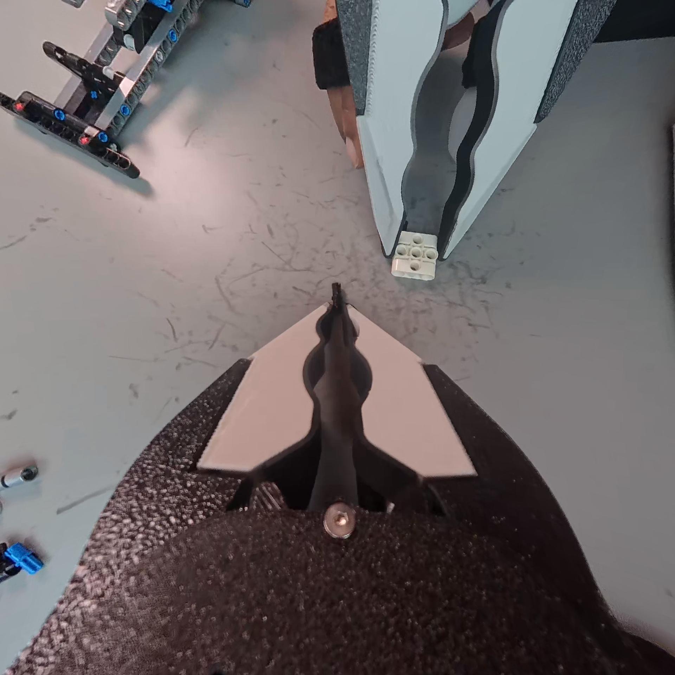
In this picture, how far from the camera is the grey table @ (226, 255)? [mm] Digits only.
162
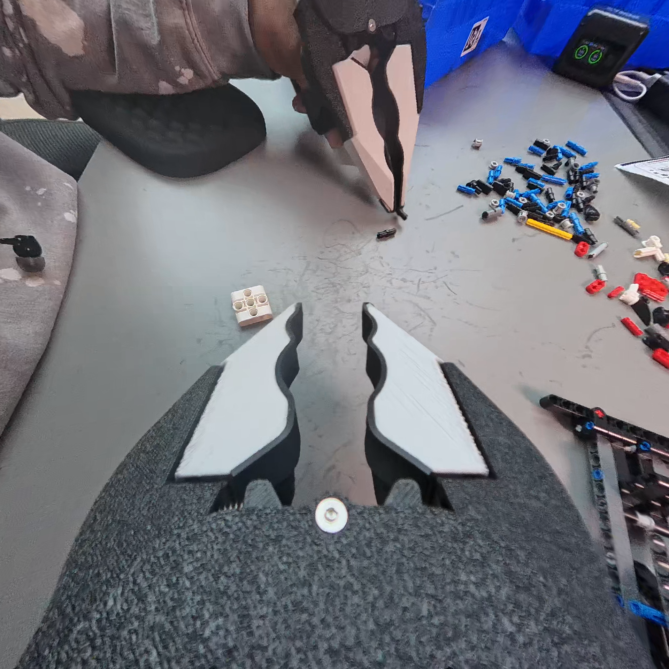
In this picture, how far from the camera is the loose pin @ (386, 233)? [mm] Digits only.
231
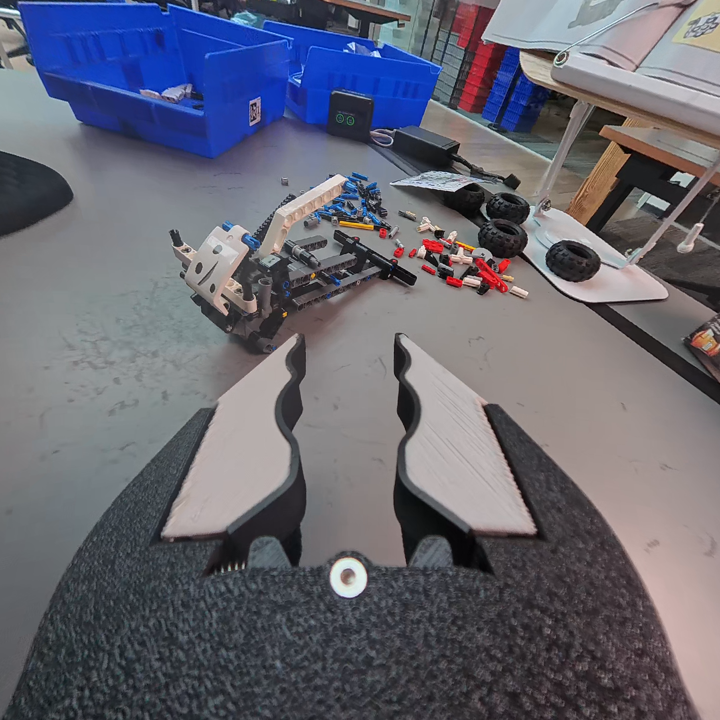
In this picture, how far from the camera is the table @ (92, 380)? [mm] Digits only.
190
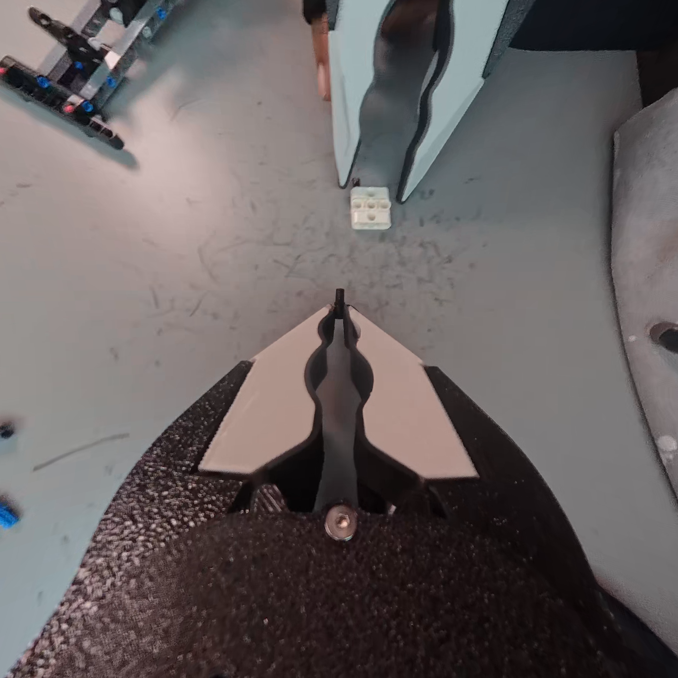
In this picture, how far from the camera is point (219, 6)? [mm] Digits only.
206
